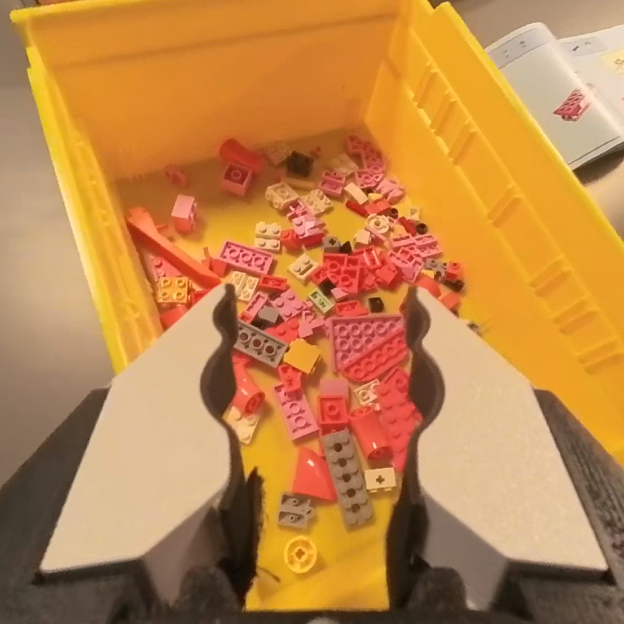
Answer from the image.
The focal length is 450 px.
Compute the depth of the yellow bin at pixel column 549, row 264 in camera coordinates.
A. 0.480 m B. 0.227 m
B.
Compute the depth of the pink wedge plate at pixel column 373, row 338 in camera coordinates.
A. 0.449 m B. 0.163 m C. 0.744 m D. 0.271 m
D.
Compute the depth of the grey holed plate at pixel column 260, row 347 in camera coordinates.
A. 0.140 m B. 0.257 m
B.
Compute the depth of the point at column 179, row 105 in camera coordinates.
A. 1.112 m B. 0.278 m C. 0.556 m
B.
